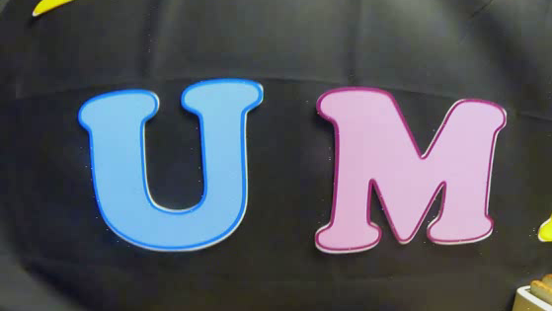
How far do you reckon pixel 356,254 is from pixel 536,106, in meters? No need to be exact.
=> 0.49 m
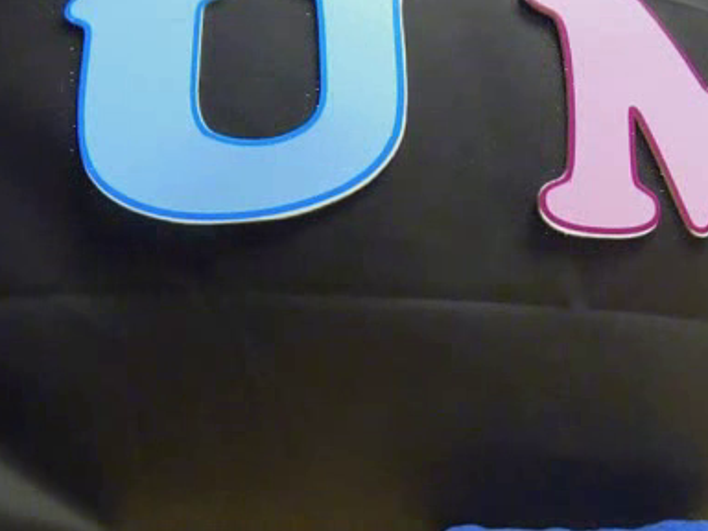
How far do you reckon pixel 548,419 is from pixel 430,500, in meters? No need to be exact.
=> 0.14 m
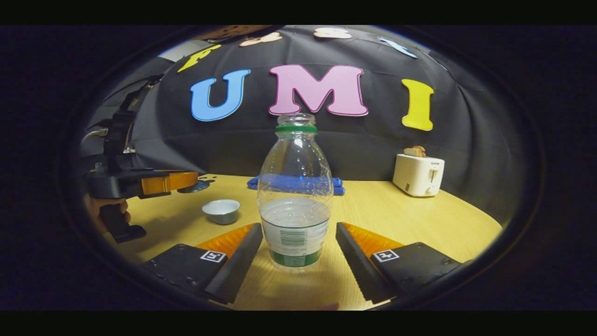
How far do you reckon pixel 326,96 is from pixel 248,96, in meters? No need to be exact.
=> 0.35 m
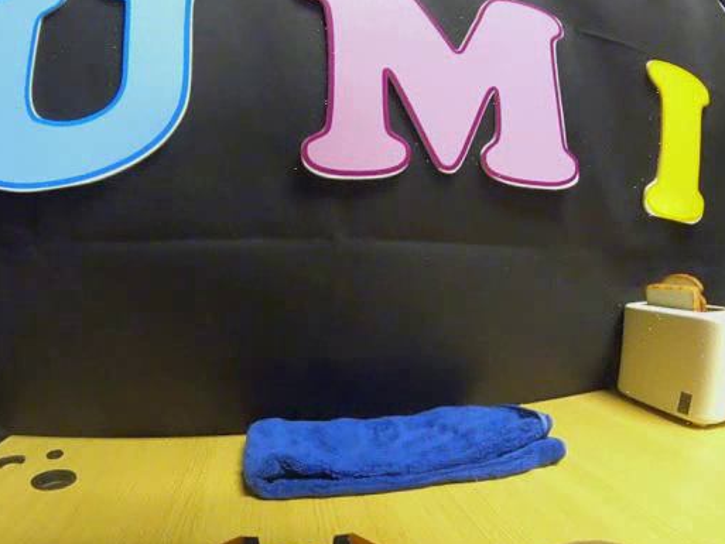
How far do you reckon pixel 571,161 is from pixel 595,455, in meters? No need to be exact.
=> 0.39 m
